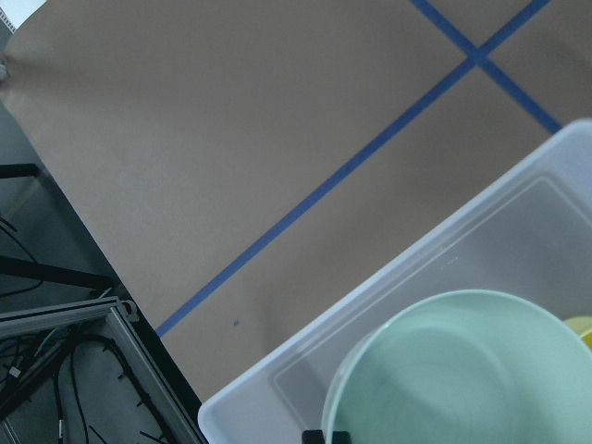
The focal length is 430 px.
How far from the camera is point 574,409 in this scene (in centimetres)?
19.6

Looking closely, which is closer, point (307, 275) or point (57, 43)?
point (307, 275)

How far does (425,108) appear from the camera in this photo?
367mm

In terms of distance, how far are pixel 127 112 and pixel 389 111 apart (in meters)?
0.277

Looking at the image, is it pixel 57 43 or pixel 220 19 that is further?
pixel 57 43

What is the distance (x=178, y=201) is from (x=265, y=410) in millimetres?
218

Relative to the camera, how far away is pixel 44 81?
49.8 centimetres

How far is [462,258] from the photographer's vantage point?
0.349 m

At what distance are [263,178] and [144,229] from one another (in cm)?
14.1

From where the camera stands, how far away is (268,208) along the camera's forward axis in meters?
0.406

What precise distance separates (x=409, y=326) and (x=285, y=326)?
7.52 inches

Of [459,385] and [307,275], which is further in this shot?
[307,275]

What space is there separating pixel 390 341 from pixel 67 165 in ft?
1.385

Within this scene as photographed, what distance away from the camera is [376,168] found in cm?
37.7

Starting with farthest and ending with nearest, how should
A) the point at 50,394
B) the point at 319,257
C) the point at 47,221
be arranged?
the point at 47,221 → the point at 50,394 → the point at 319,257

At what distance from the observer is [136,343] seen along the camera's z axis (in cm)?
127.7

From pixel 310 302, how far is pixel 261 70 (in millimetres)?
225

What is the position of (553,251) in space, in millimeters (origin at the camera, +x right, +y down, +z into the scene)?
(197, 20, 330)

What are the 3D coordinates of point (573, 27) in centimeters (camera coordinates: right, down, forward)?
(21.7, -15.5, 33.5)

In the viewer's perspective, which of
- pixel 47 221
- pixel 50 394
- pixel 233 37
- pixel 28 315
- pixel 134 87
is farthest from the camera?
pixel 47 221

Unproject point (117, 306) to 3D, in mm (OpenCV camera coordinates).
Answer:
(-551, 252, 1322)

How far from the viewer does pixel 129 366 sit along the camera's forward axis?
1.266 m

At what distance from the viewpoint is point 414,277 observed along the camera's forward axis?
35.9 centimetres
